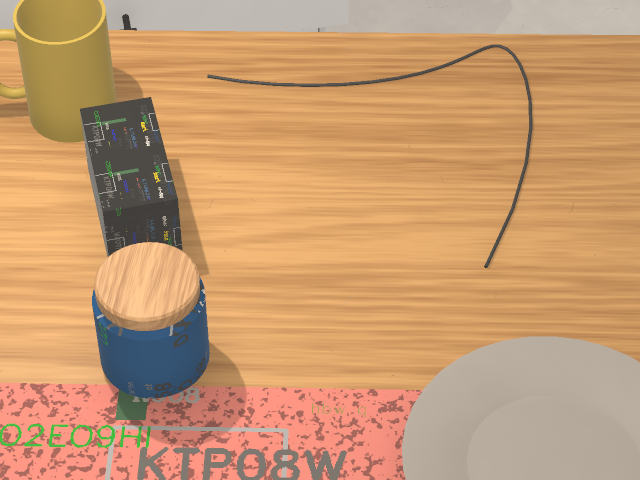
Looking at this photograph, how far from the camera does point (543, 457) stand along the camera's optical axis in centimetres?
134.2

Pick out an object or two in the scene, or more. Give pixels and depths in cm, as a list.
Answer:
- box (130, 175): 144.4 cm

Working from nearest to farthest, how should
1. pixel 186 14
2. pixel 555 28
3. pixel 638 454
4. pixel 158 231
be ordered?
pixel 638 454, pixel 158 231, pixel 186 14, pixel 555 28

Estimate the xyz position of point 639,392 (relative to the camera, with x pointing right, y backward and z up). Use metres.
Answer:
(0.245, -1.373, -0.117)

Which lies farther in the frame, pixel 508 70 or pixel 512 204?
pixel 508 70

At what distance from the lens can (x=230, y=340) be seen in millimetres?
1426

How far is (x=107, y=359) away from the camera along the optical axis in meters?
1.367

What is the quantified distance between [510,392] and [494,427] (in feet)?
0.114

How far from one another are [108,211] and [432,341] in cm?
27.7

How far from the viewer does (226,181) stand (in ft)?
5.067

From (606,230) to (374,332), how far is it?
226mm

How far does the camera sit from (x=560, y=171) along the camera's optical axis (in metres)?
1.551

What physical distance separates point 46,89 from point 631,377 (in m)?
0.551

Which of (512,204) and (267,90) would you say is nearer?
(512,204)

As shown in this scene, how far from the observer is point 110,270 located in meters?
1.346

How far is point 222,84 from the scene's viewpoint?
1.627 metres

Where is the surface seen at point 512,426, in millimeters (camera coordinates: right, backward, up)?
(146, -1362, -142)

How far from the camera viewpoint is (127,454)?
1.350 metres
